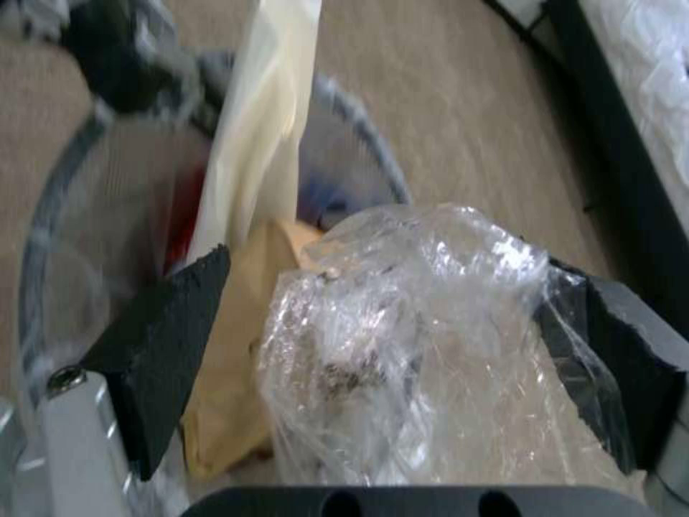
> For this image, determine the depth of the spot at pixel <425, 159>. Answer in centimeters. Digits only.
113
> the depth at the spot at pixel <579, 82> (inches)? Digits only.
79
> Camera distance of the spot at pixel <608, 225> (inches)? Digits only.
75
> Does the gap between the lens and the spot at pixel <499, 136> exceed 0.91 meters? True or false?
True
